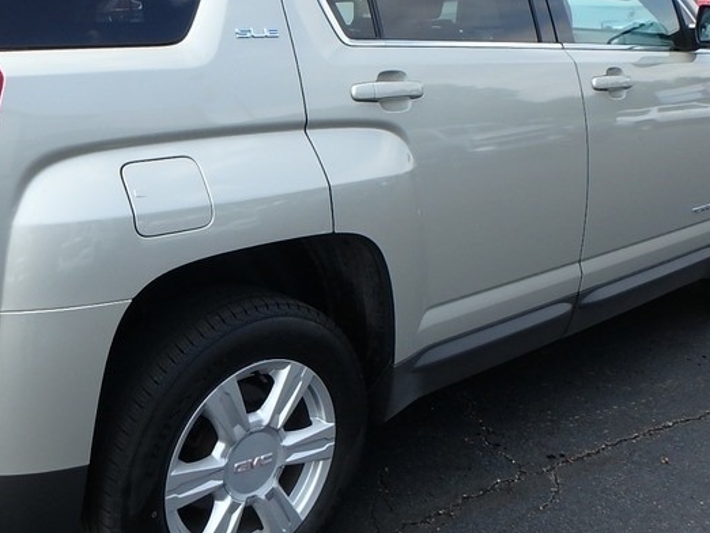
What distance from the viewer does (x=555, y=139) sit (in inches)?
117

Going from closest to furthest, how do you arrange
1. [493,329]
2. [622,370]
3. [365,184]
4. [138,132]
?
[138,132]
[365,184]
[493,329]
[622,370]

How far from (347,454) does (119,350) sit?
0.78 meters

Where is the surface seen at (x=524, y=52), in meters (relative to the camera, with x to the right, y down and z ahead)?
(0.53, -0.68, 2.93)

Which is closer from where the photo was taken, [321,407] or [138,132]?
[138,132]

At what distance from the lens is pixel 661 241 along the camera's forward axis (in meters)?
3.73

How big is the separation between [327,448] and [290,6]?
115 centimetres

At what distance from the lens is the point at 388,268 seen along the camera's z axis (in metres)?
2.52

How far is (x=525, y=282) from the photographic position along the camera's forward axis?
10.1 ft

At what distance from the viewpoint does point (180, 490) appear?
2.13 meters

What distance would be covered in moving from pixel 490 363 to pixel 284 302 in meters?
1.01

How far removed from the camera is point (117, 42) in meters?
1.91

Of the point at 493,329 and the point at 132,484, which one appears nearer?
the point at 132,484

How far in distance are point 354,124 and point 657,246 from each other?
5.95ft

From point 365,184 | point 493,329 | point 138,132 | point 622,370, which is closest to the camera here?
point 138,132

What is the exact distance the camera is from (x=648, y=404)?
12.1 ft

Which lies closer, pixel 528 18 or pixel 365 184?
pixel 365 184

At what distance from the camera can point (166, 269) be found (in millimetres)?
1921

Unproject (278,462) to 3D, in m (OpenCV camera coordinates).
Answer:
(-0.20, 0.50, 2.34)

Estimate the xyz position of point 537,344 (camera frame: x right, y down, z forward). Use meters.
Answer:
(0.61, 0.26, 3.24)

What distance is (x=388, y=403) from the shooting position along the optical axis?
2742mm

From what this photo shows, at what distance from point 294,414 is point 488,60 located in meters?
1.20

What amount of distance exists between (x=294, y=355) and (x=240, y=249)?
33 cm
